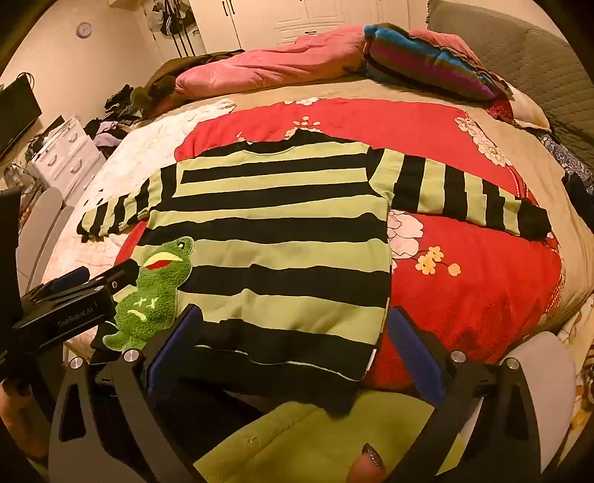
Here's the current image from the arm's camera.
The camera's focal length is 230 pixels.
the surface at (281, 181) distance from viewpoint (centimeters):
39.7
camera depth of the surface at (427, 283) (centimeters):
24.3
camera range to the surface at (322, 232) (centimeters):
30.6
more remote of the surface at (119, 315) and the surface at (387, 140):
surface at (387, 140)
the surface at (317, 351) depth (from camera) (centimeters):
23.2
